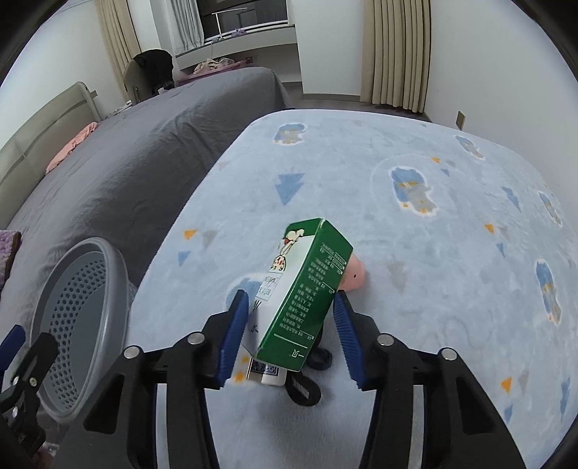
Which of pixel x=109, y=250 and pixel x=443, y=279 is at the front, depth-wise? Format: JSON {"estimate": "pixel x=443, y=279"}
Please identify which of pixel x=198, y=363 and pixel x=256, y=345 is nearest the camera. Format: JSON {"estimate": "pixel x=198, y=363"}
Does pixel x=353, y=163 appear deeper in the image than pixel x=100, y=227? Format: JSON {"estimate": false}
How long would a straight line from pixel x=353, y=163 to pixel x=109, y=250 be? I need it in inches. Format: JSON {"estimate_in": 12.6}
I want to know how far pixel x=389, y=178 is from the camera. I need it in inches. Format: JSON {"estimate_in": 9.4}
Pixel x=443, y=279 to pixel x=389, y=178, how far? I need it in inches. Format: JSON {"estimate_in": 5.4}
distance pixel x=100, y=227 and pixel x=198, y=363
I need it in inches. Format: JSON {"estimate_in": 17.9}
